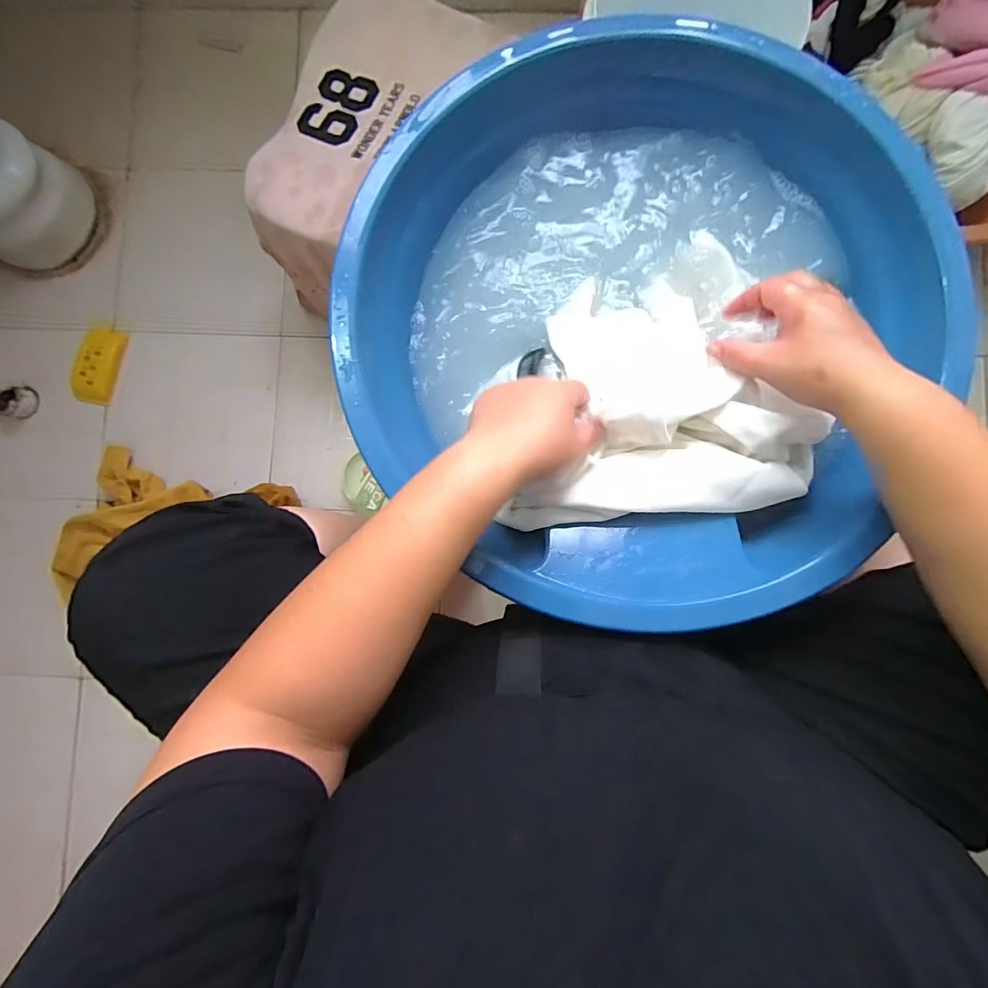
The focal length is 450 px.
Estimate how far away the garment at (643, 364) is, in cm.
37.9
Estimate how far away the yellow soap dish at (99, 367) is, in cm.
77.5
